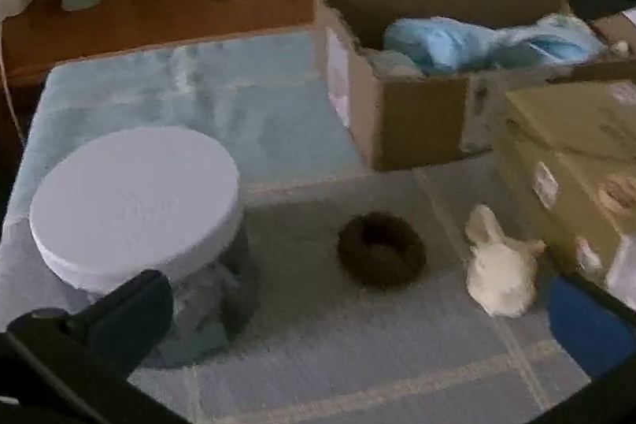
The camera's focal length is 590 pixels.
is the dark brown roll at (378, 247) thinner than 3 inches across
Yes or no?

yes

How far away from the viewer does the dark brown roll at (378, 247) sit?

12 inches

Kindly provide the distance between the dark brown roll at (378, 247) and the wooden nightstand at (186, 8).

21 inches

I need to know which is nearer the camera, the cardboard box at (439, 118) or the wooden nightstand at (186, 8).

the cardboard box

